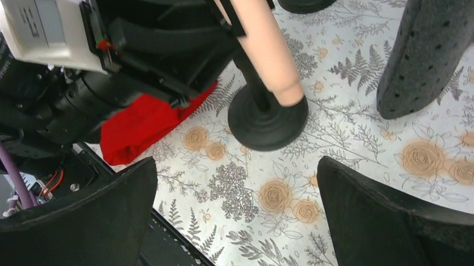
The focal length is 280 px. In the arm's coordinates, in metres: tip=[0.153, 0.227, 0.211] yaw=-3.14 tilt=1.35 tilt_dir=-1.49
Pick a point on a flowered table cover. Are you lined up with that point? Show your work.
Flowered table cover: at (238, 199)
Where the gripper would land if lowered vertically: (295, 219)
Offset right in the image ~ -0.070 m
Offset up in the image ~ 0.029 m
Image right, in the arm's axes = (cos(yaw), sin(yaw)) = (cos(-3.14), sin(-3.14)) = (-1.000, -0.002)
Image up, in the arm's axes = (-sin(yaw), cos(yaw)) = (0.002, -1.000)
Move = offset right * image right + offset up * image up = -0.070 * (-1.000, -0.002) + 0.029 * (0.002, -1.000) = (0.070, -0.029) m
New position = tip + move = (0.153, 0.227) + (0.070, -0.029) = (0.223, 0.198) m
Distance to move = sqrt(0.070**2 + (-0.029)**2) = 0.076 m
Lined up (within 0.02 m)? 0.076 >= 0.02, so no
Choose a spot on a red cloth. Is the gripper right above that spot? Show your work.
Red cloth: at (137, 127)
Where the gripper would land if lowered vertically: (295, 219)
Offset right in the image ~ -0.216 m
Offset up in the image ~ 0.138 m
Image right, in the arm's axes = (cos(yaw), sin(yaw)) = (cos(-3.14), sin(-3.14)) = (-1.000, -0.002)
Image up, in the arm's axes = (-sin(yaw), cos(yaw)) = (0.002, -1.000)
Move = offset right * image right + offset up * image up = -0.216 * (-1.000, -0.002) + 0.138 * (0.002, -1.000) = (0.216, -0.138) m
New position = tip + move = (0.153, 0.227) + (0.216, -0.138) = (0.369, 0.089) m
Distance to move = sqrt(0.216**2 + (-0.138)**2) = 0.256 m
Lined up (within 0.02 m)? 0.256 >= 0.02, so no
